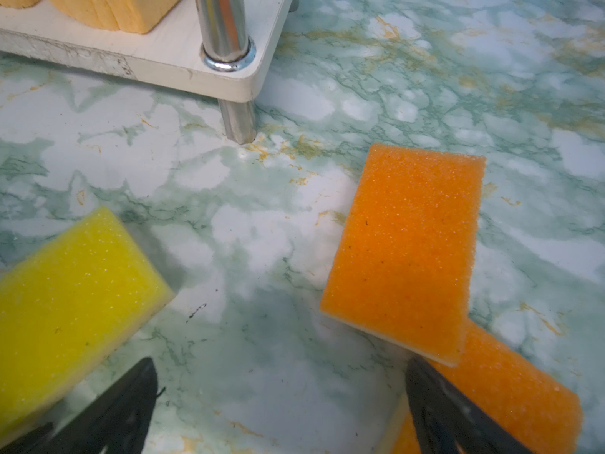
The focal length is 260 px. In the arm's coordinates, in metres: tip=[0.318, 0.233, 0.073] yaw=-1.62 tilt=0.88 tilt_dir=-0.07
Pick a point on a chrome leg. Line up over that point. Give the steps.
Chrome leg: pixel (228, 49)
Going straight down, the gripper lands at: (275, 360)
Error right in the picture ~ -0.026 m
Error up in the picture ~ 0.141 m
Picture right, in the arm's axes = (cos(yaw), sin(yaw)) = (cos(-1.62), sin(-1.62)) = (-0.049, -0.999)
Picture up, in the arm's axes = (-sin(yaw), cos(yaw)) = (0.999, -0.049)
Move = error right * picture right + error up * picture up = -0.026 * (-0.049, -0.999) + 0.141 * (0.999, -0.049) = (0.142, 0.019) m
Goal = tip + move = (0.318, 0.233) + (0.142, 0.019) = (0.460, 0.252) m
Distance to move = sqrt(0.142**2 + 0.019**2) = 0.143 m
Lined up to begin with (within 0.02 m)? 0.143 >= 0.02, so no
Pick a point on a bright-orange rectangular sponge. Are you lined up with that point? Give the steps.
Bright-orange rectangular sponge: pixel (402, 267)
Going straight down, the gripper lands at: (275, 360)
Error right in the picture ~ 0.069 m
Error up in the picture ~ 0.043 m
Picture right, in the arm's axes = (cos(yaw), sin(yaw)) = (cos(-1.62), sin(-1.62)) = (-0.049, -0.999)
Picture up, in the arm's axes = (-sin(yaw), cos(yaw)) = (0.999, -0.049)
Move = error right * picture right + error up * picture up = 0.069 * (-0.049, -0.999) + 0.043 * (0.999, -0.049) = (0.040, -0.071) m
Goal = tip + move = (0.318, 0.233) + (0.040, -0.071) = (0.358, 0.162) m
Distance to move = sqrt(0.040**2 + (-0.071)**2) = 0.081 m
Lined up (within 0.02 m)? 0.081 >= 0.02, so no
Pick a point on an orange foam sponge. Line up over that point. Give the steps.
Orange foam sponge: pixel (525, 400)
Going straight down, the gripper lands at: (275, 360)
Error right in the picture ~ 0.123 m
Error up in the picture ~ -0.017 m
Picture right, in the arm's axes = (cos(yaw), sin(yaw)) = (cos(-1.62), sin(-1.62)) = (-0.049, -0.999)
Picture up, in the arm's axes = (-sin(yaw), cos(yaw)) = (0.999, -0.049)
Move = error right * picture right + error up * picture up = 0.123 * (-0.049, -0.999) + (-0.017) * (0.999, -0.049) = (-0.023, -0.122) m
Goal = tip + move = (0.318, 0.233) + (-0.023, -0.122) = (0.295, 0.111) m
Distance to move = sqrt((-0.023)**2 + (-0.122)**2) = 0.124 m
Lined up to begin with (within 0.02 m)? 0.124 >= 0.02, so no
